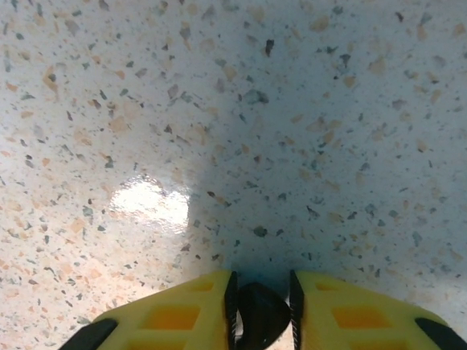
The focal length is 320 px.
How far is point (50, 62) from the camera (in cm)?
8.0
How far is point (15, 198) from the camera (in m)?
0.09
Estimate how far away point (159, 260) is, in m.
0.09
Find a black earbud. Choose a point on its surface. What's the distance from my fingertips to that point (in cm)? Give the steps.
Where the fingertips would meet: pixel (263, 285), depth ≈ 9.3 cm
Black earbud: pixel (259, 313), depth ≈ 8.5 cm
Ahead = object depth - fingertip depth = 8.5 - 9.3 = -0.8 cm
Right of the fingertips ≈ -0.1 cm
Down from the fingertips ≈ 0.4 cm
Straight-line distance = √(ahead² + right² + down²) = √((-0.8)² + (-0.1)² + 0.4²) = 0.9 cm
